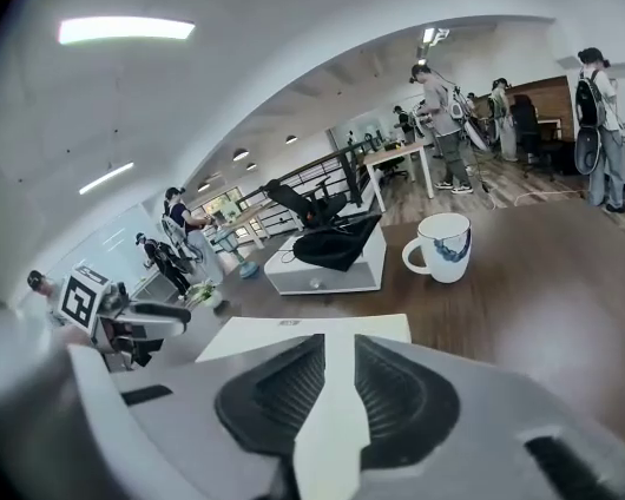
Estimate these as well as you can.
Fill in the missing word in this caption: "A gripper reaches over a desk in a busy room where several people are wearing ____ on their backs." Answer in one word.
Backpacks

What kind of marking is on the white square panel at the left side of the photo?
It has a black-and-white square marker pattern, like a fiducial tag.

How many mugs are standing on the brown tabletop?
There is one mug on the tabletop.

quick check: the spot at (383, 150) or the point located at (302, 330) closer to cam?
the point located at (302, 330)

